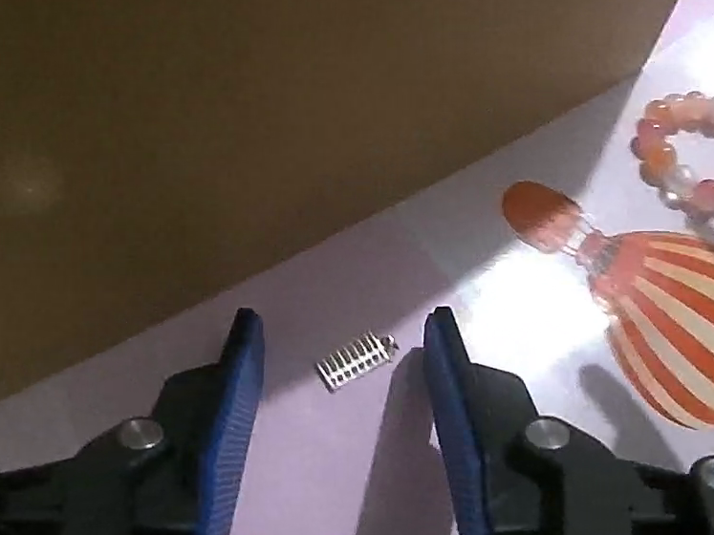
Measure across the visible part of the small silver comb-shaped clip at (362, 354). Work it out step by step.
Actual size ≈ 1.9 cm
Edge pixels: (320, 378), (393, 338)
Size in the image = √((393 − 320)² + (378 − 338)²) = 83 px
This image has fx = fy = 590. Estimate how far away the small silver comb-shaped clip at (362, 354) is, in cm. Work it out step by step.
Depth = focal length × actual size ÷ size in the image = 590 × 1.9 ÷ 83 = 13.5 cm
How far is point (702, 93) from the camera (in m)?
0.185
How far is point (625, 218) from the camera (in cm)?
15.5
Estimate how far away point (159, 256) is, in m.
0.108
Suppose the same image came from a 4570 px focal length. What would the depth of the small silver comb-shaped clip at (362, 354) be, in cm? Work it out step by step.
Depth = focal length × actual size ÷ size in the image = 4570 × 1.9 ÷ 83 = 104.6 cm
